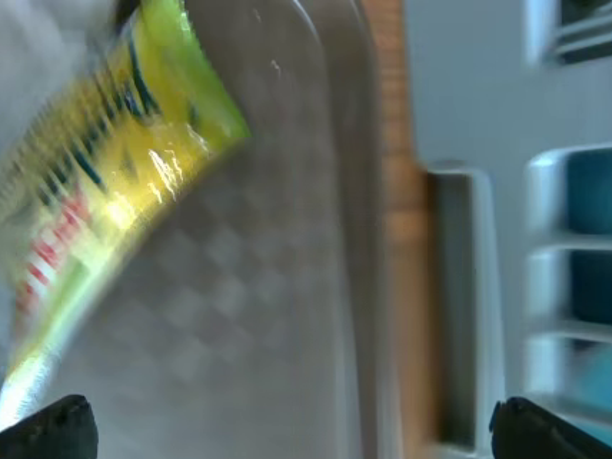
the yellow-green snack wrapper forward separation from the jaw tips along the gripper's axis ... 4.4 cm
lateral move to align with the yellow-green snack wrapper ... left by 4.2 cm
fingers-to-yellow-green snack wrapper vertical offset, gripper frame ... up by 4.7 cm
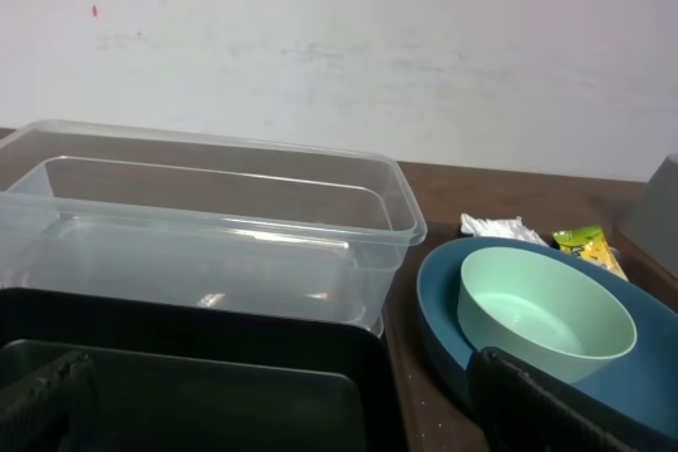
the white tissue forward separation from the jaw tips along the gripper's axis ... 31.6 cm
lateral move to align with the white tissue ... right by 22.5 cm
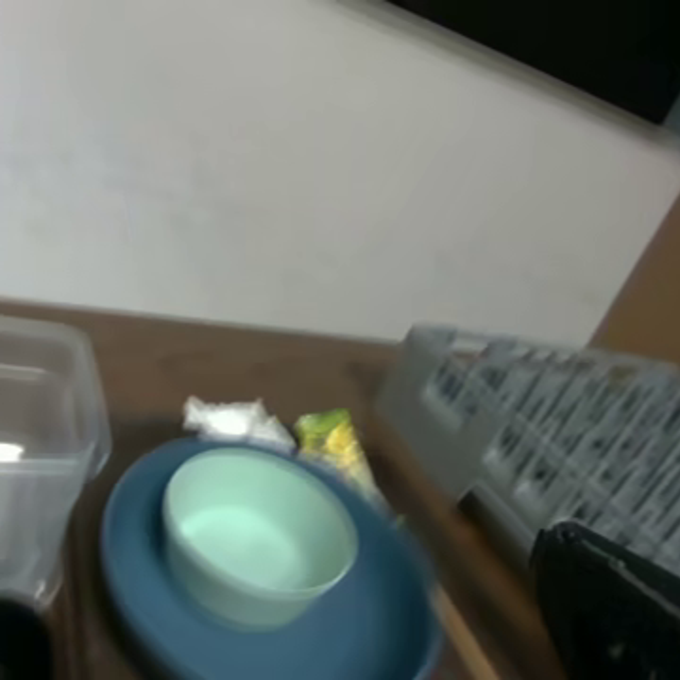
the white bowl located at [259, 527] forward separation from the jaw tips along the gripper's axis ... 25.4 cm
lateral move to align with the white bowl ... right by 0.6 cm
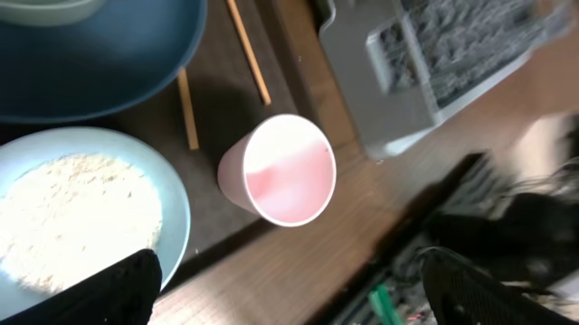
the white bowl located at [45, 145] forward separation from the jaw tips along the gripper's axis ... 8.2 cm
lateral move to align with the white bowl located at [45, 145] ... left by 14.0 cm
